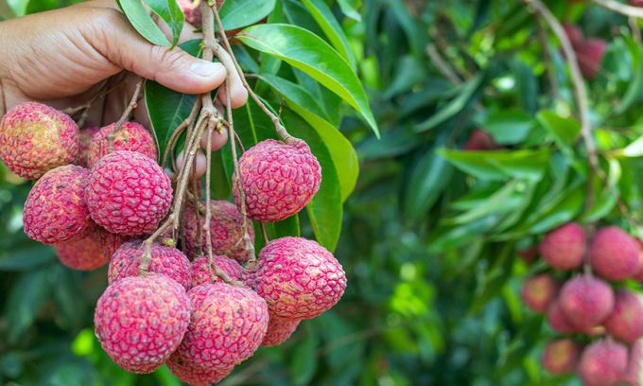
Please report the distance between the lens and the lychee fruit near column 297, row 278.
About 11 in.
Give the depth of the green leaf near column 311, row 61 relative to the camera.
About 12 in.
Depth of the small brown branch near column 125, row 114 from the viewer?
About 11 in.
